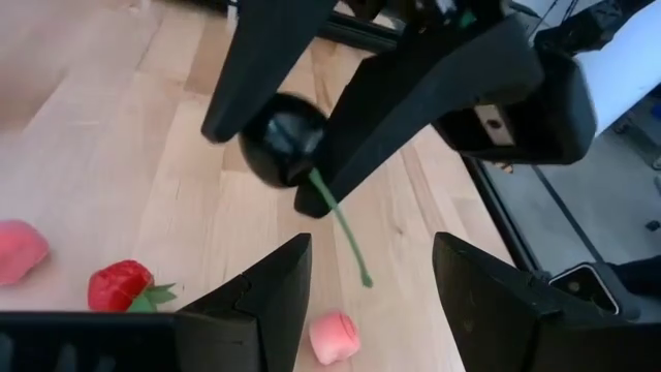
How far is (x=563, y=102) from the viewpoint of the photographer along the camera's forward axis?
0.400 feet

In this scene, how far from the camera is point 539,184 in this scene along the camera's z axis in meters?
2.19

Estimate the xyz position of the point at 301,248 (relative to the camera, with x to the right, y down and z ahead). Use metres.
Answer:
(-0.009, 0.017, 0.094)

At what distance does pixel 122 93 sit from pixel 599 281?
437mm

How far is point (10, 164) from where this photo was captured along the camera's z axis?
22.3cm

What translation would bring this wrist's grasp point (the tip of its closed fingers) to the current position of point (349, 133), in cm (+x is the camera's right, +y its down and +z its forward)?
(-0.5, -3.5, -1.1)

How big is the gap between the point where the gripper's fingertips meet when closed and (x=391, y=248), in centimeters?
18.6

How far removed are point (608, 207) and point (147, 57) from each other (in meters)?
2.80

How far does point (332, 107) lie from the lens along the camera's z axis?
0.40 metres

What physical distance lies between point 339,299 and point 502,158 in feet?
0.48

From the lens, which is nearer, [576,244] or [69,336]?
[69,336]

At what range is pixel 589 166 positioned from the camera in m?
2.54

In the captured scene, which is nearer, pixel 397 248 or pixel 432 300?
pixel 432 300

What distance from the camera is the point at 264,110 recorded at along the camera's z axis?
3.32 inches

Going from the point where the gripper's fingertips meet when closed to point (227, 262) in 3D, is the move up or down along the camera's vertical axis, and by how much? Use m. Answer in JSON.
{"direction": "down", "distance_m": 0.031}

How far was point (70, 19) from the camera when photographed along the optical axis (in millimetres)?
344

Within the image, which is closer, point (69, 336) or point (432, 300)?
point (69, 336)

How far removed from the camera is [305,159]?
88 mm

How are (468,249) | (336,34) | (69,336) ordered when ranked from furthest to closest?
(336,34), (468,249), (69,336)

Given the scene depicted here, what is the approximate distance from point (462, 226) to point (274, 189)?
0.634ft

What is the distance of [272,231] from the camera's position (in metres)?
0.26

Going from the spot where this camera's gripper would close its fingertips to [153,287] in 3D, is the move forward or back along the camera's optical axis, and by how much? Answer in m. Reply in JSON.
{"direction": "forward", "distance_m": 0.073}

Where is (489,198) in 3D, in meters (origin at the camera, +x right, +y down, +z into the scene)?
(0.178, 0.011, 0.382)

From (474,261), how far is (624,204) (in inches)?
119.00

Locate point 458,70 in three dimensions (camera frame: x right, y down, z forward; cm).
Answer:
(3.8, -3.6, 10.2)

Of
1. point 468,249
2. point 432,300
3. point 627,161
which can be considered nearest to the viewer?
point 468,249

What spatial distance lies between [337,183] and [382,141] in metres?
0.02
